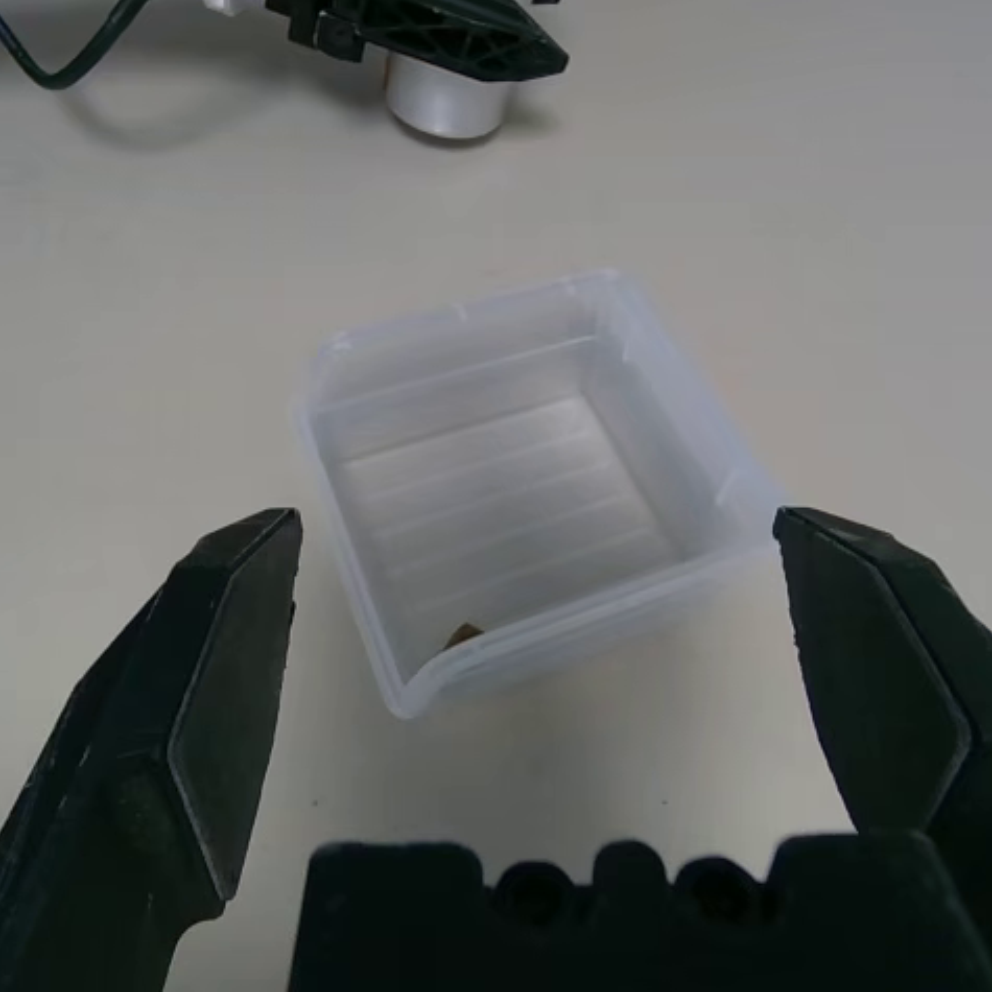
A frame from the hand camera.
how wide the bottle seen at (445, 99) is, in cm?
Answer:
It measures about 2.5 centimeters.
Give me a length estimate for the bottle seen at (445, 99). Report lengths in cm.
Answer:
It's about 4.9 centimeters long.
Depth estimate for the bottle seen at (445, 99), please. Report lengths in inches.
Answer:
Maybe 12.6 inches.
